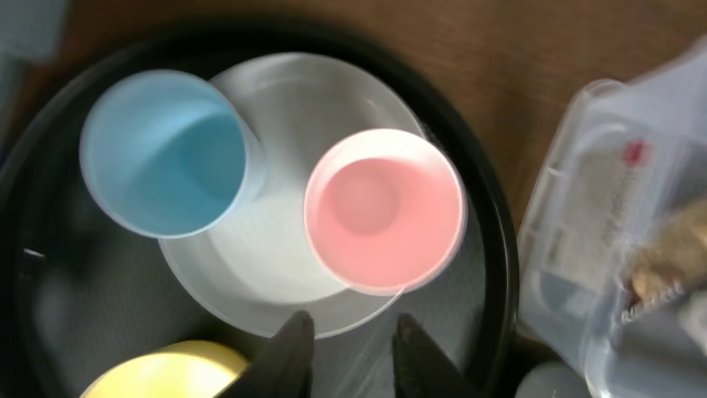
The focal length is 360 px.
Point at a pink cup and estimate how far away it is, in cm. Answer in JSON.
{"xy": [383, 197], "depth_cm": 25.1}
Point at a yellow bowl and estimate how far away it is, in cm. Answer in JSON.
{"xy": [150, 377], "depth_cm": 23.2}
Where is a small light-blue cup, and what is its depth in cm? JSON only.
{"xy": [170, 150], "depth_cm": 22.1}
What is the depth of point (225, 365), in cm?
22.0
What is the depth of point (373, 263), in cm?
19.7
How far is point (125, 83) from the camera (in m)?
0.166
